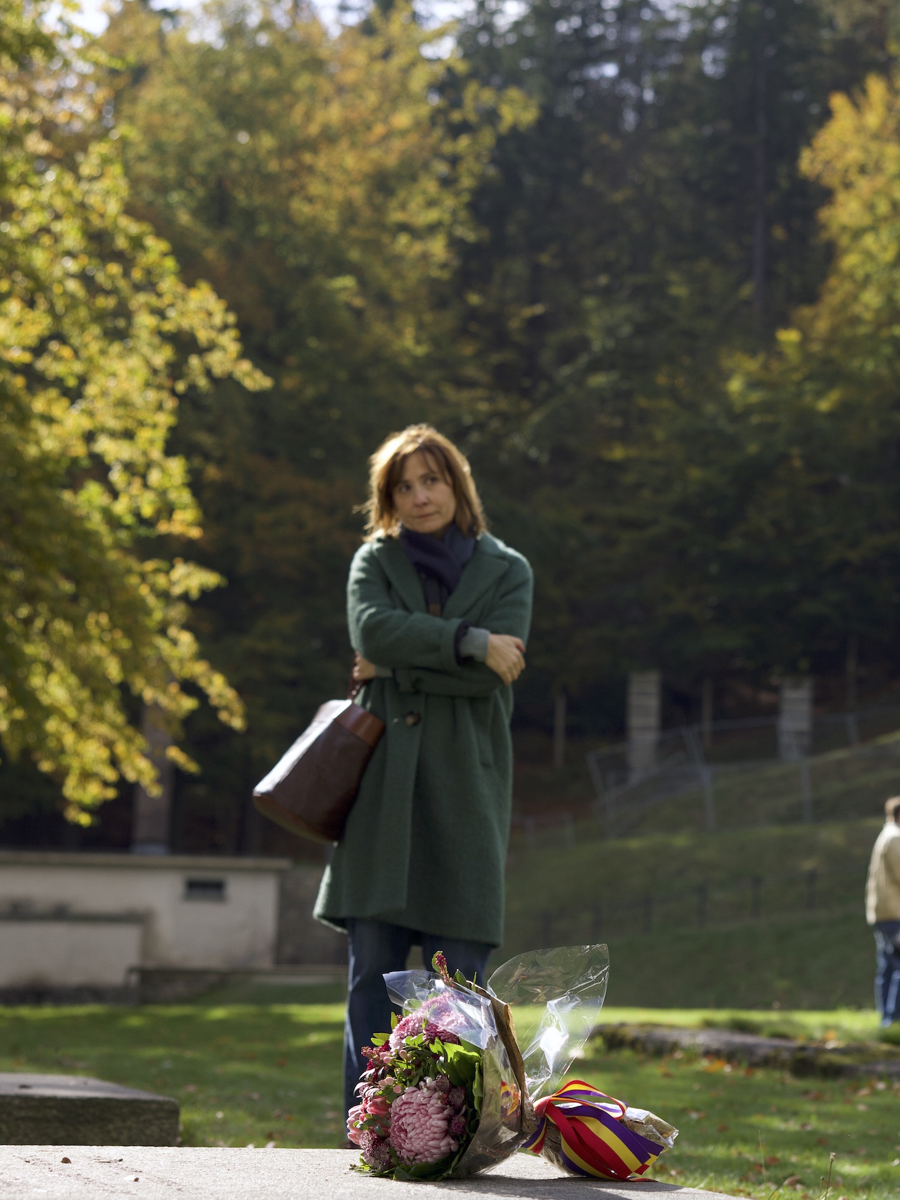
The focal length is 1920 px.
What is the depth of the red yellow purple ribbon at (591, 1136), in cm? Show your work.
Edges: (533, 1107), (653, 1163)
Actual size ≈ 29.2 cm
Apparent size = sqrt((653 - 533)^2 + (1163 - 1107)^2) = 132 px
Distance = focal length * actual size / apparent size = 1920 * 29.2 / 132 = 424.7 cm
